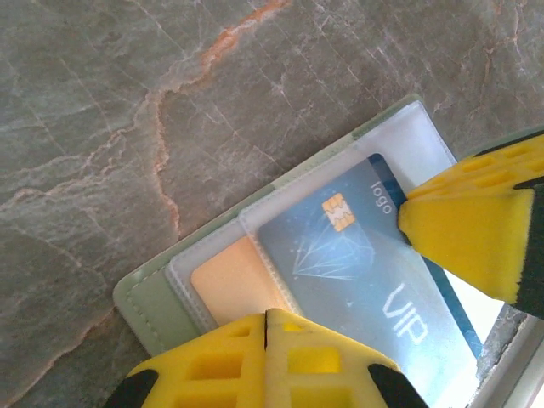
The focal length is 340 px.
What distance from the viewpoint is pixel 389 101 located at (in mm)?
157

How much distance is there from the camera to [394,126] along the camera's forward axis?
0.14m

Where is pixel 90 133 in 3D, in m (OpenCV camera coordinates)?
(-0.049, -0.020, 0.091)

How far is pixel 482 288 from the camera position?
98 millimetres

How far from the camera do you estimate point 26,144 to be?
8.3 centimetres

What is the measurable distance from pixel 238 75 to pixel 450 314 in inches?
4.59

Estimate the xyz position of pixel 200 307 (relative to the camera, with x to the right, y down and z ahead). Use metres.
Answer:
(-0.019, 0.028, 0.093)

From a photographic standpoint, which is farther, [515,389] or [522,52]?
[522,52]

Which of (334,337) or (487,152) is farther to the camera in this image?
(487,152)

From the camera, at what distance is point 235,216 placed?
10.3 cm

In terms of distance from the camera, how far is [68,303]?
82mm

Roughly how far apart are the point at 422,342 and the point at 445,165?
0.258 ft

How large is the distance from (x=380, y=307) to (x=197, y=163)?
7.7 cm

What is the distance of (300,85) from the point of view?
0.430 feet

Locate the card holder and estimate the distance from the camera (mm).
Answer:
(153, 297), 90 mm

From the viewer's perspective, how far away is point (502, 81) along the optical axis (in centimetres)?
21.7

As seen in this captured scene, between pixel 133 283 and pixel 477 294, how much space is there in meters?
0.13

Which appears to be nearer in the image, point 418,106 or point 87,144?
point 87,144
